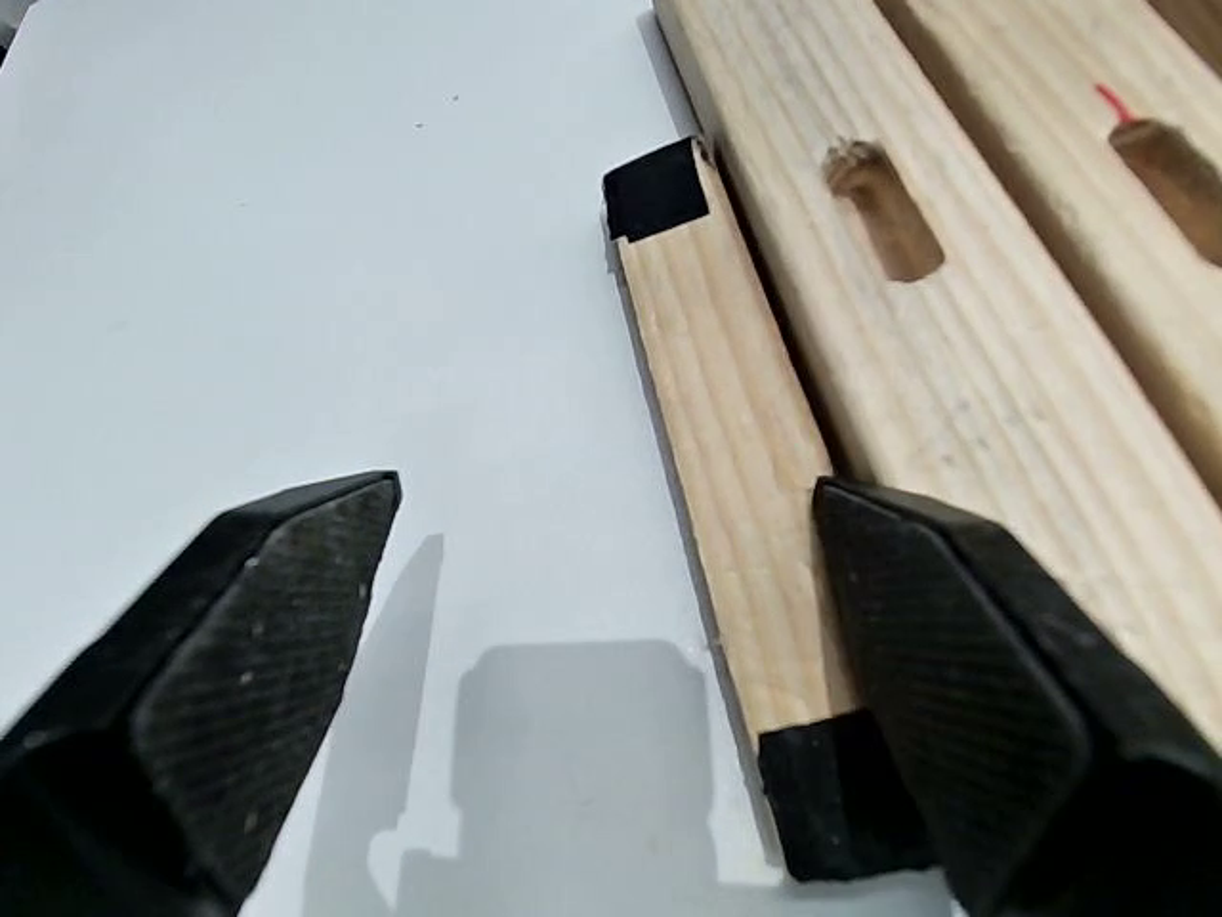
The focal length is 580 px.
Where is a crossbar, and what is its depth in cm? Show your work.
Location: (716, 384)
Opposite edges: (666, 146), (856, 878)
Size in pixels = √((856 - 666)² + (878 - 146)²) = 756 px
Actual size ≈ 13.9 cm
Depth = focal length · actual size / size in pixels = 580 · 13.9 / 756 = 10.7 cm
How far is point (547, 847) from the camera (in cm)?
9.8
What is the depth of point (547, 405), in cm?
12.8
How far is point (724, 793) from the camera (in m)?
0.09
